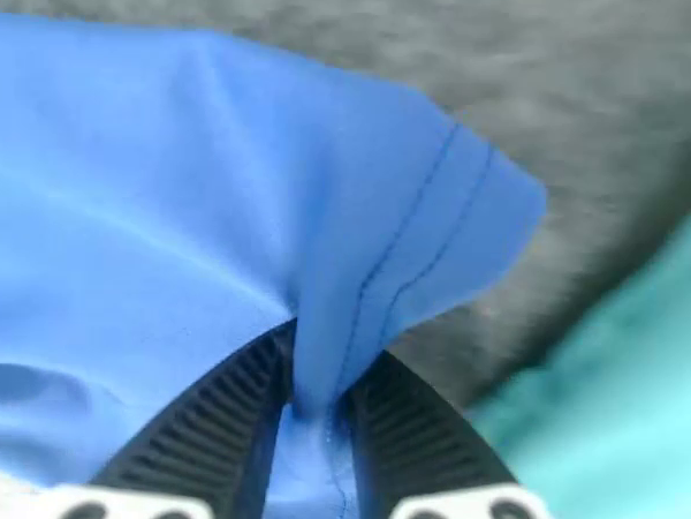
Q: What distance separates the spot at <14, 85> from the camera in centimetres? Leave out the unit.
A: 12.1
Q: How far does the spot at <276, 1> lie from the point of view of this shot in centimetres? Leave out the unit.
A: 11.4
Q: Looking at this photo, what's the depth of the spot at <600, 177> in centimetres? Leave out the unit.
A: 12.9
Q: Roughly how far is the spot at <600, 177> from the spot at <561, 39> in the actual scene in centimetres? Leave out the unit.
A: 3.6
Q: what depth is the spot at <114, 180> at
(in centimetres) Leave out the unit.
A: 13.0
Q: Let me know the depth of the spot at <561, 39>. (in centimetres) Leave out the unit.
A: 11.3
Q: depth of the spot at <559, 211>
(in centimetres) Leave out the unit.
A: 13.5
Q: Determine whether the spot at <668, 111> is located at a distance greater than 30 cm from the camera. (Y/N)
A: N
